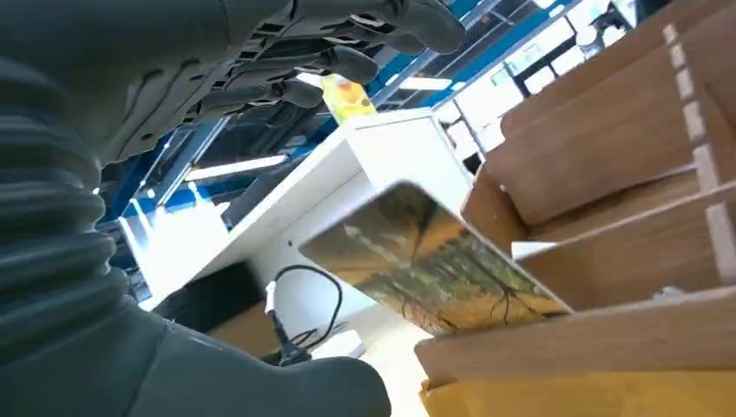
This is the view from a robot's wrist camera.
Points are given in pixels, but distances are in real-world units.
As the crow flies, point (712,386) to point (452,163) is 48 centimeters.
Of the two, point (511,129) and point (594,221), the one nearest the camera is point (594,221).
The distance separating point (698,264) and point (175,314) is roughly 86 centimeters.
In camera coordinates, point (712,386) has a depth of 7 centimeters.
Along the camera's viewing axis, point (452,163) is 54 centimeters out.
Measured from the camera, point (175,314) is 77 centimeters away.
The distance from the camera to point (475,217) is 19 centimeters.
